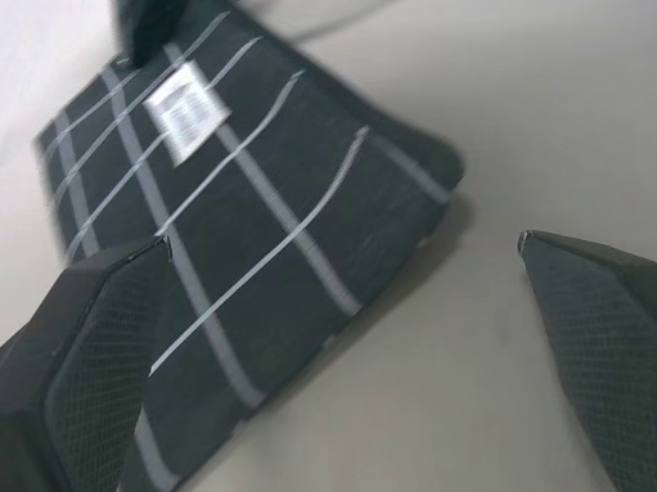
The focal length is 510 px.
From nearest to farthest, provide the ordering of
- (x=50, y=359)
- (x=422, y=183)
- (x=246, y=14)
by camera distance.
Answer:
1. (x=50, y=359)
2. (x=422, y=183)
3. (x=246, y=14)

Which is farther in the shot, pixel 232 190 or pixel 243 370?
pixel 232 190

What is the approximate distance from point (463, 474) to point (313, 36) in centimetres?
15.4

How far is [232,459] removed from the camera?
133 millimetres

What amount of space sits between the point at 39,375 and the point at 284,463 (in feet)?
0.26

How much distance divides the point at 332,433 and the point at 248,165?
3.18 inches

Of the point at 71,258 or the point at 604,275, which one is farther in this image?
the point at 71,258

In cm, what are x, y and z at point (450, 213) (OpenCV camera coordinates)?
(2.9, -0.8, 12.5)

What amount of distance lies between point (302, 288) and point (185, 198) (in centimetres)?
6.3

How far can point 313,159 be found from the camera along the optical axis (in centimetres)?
13.9

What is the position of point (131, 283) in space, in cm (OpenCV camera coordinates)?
(-3.1, 0.6, 8.0)

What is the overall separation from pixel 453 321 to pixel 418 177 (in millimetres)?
33

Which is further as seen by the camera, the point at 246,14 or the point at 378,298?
the point at 246,14

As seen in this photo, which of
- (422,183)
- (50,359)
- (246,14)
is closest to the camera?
(50,359)

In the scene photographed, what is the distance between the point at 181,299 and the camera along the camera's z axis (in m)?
0.15

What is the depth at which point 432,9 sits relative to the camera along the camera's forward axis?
0.16 meters

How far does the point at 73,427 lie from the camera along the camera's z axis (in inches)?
2.40

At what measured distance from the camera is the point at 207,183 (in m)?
0.16

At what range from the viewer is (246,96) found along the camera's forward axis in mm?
169

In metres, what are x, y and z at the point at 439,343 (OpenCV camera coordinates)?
(0.024, 0.021, 0.114)

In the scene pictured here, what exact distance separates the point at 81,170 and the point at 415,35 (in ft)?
0.50

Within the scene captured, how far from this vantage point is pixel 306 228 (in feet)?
0.43

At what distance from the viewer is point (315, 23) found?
0.19 metres
